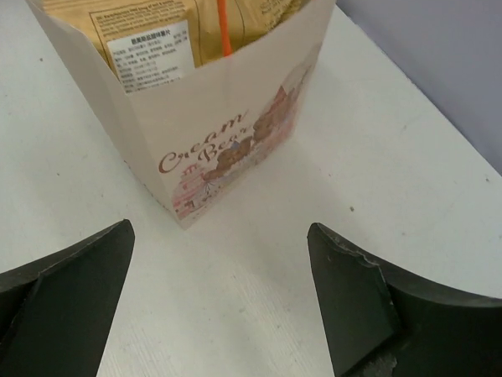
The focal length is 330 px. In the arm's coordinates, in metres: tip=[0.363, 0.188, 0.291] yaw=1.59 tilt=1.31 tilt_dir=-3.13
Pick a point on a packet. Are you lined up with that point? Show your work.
Packet: pixel (152, 34)
Going straight down, the gripper lands at: (219, 299)
Offset right in the image ≈ -0.050 m
Offset up in the image ≈ 0.147 m
Image right, in the arm's axes = (cos(yaw), sin(yaw)) = (cos(1.59), sin(1.59)) = (-0.019, 1.000)
Image up, in the arm's axes = (-sin(yaw), cos(yaw)) = (-1.000, -0.019)
Move = offset right * image right + offset up * image up = -0.050 * (-0.019, 1.000) + 0.147 * (-1.000, -0.019) = (-0.146, -0.053) m
Goal = tip + move = (0.363, 0.188) + (-0.146, -0.053) = (0.217, 0.135) m
Length of the move = sqrt((-0.146)^2 + (-0.053)^2) = 0.155 m
Lined up (within 0.02 m)? 0.155 >= 0.02, so no
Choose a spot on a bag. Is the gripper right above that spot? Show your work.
Bag: pixel (188, 134)
Going straight down, the gripper lands at: (219, 299)
Offset right in the image ≈ -0.025 m
Offset up in the image ≈ 0.093 m
Image right, in the arm's axes = (cos(yaw), sin(yaw)) = (cos(1.59), sin(1.59)) = (-0.019, 1.000)
Image up, in the arm's axes = (-sin(yaw), cos(yaw)) = (-1.000, -0.019)
Move = offset right * image right + offset up * image up = -0.025 * (-0.019, 1.000) + 0.093 * (-1.000, -0.019) = (-0.093, -0.027) m
Goal = tip + move = (0.363, 0.188) + (-0.093, -0.027) = (0.270, 0.161) m
Length of the move = sqrt((-0.093)^2 + (-0.027)^2) = 0.097 m
Lined up (within 0.02 m)? 0.097 >= 0.02, so no
